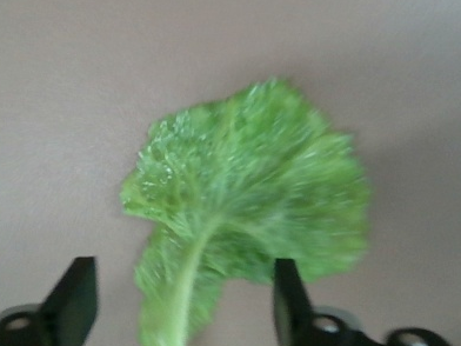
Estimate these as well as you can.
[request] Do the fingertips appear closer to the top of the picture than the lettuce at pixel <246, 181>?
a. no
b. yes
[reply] a
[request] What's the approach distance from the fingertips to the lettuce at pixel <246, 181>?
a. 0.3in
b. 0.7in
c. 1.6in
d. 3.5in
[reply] d
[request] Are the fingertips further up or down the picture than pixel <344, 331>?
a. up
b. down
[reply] a
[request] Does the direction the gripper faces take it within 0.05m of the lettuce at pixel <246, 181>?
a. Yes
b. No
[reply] a
